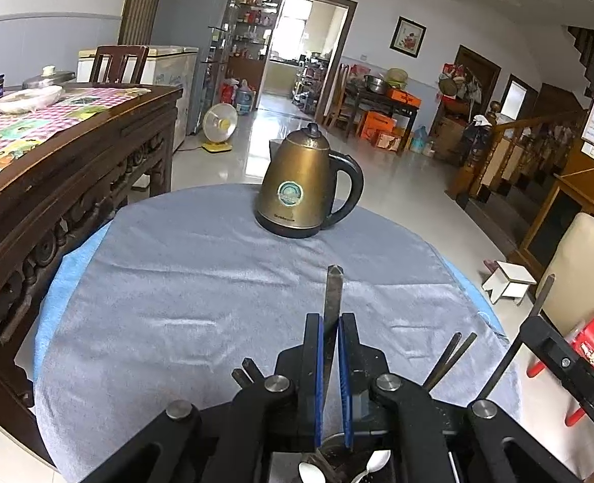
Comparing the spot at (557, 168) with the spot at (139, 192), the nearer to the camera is the spot at (139, 192).
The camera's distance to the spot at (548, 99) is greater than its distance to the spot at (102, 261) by 11 ft.
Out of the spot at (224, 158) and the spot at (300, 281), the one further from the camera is the spot at (224, 158).
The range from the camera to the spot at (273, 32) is 13 ft.
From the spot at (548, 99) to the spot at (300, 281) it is 21 ft.
